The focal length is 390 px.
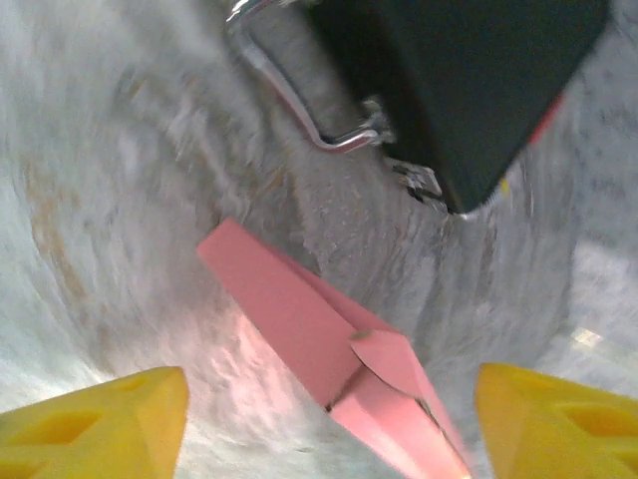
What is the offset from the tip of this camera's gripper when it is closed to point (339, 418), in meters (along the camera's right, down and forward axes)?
(0.004, 0.028, 0.045)

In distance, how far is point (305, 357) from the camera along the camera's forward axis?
0.480 ft

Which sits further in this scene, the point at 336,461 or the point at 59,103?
the point at 336,461

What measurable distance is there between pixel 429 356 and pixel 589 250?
0.412 meters

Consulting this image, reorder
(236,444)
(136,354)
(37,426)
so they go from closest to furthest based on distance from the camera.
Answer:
(37,426), (136,354), (236,444)

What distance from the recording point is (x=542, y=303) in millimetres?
681

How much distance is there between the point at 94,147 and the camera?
17.3 cm

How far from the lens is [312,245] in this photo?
0.281 meters

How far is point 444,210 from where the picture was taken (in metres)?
0.290

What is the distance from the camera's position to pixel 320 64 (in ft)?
0.756

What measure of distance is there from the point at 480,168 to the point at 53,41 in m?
0.239

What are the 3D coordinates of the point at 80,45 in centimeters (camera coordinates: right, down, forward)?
(-9.9, -7.9, 15.7)

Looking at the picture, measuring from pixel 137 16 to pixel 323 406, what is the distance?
175mm

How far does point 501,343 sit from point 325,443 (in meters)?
0.368

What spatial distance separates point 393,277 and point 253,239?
0.624 feet

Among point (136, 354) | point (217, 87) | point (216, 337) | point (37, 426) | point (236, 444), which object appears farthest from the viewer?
point (236, 444)

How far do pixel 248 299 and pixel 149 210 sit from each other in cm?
7.3

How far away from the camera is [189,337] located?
244 mm

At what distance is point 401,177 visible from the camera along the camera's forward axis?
0.273 metres

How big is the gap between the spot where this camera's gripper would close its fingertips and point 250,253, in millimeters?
114

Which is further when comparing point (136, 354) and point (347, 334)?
point (136, 354)

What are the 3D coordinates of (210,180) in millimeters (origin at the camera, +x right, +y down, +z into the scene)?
(-62, -33, 214)

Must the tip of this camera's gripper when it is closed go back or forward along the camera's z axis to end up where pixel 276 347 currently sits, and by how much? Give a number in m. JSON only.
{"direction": "forward", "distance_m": 0.063}

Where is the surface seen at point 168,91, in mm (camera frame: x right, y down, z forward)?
(-74, -71, 184)

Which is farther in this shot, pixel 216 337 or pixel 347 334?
pixel 216 337

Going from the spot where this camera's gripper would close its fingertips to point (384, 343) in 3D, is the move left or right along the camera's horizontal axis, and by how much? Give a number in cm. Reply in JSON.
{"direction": "right", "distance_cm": 1.9}

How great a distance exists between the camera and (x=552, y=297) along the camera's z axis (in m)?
0.709
